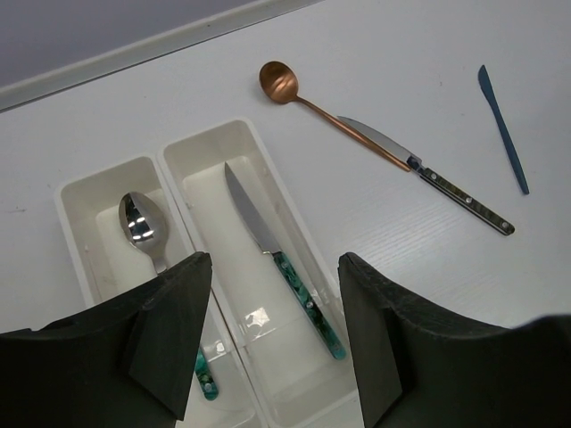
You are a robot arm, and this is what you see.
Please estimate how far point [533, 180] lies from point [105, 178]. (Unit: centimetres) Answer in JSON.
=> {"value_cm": 46.5}
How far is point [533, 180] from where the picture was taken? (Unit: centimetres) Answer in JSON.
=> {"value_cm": 40.3}
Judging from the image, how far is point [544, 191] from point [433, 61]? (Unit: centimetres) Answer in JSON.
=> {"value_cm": 21.2}
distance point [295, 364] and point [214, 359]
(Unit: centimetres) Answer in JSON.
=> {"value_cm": 7.6}
